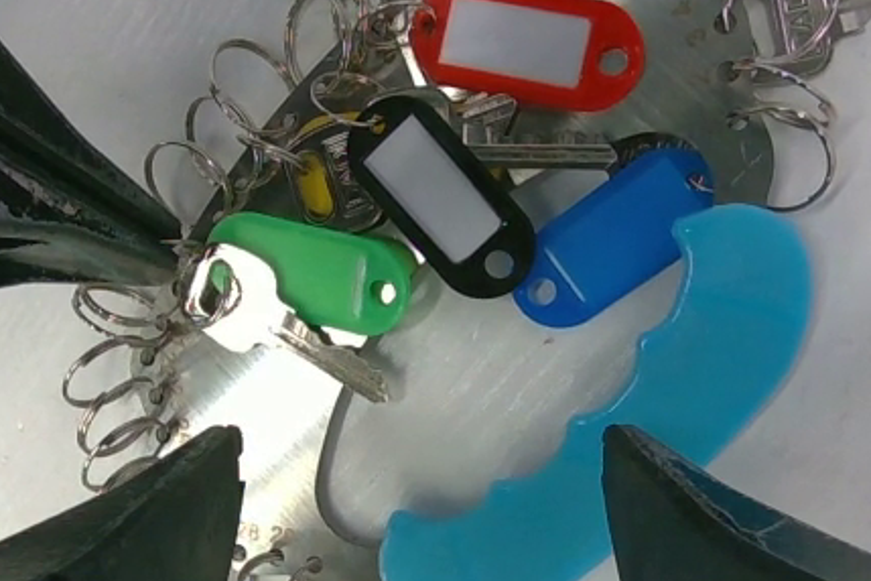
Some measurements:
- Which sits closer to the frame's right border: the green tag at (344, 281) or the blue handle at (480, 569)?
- the blue handle
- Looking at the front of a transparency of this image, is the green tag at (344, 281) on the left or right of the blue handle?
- left
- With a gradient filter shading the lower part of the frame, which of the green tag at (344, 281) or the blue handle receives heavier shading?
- the blue handle
